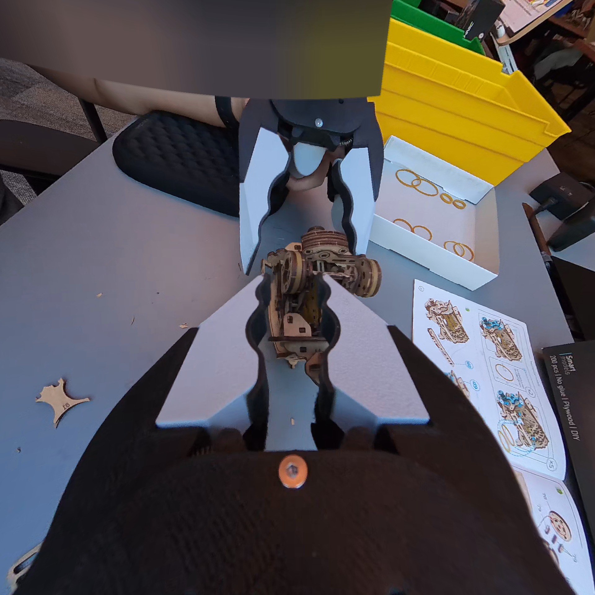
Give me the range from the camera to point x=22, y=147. 0.369 m
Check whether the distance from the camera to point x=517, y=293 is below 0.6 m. yes
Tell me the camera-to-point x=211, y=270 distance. 0.228 m
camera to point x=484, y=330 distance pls 0.269 m
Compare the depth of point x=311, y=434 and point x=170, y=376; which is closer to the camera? point x=170, y=376
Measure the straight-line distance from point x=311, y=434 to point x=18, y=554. 0.163 m
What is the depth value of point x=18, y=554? 0.125 m
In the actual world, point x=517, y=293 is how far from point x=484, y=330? 0.094 m
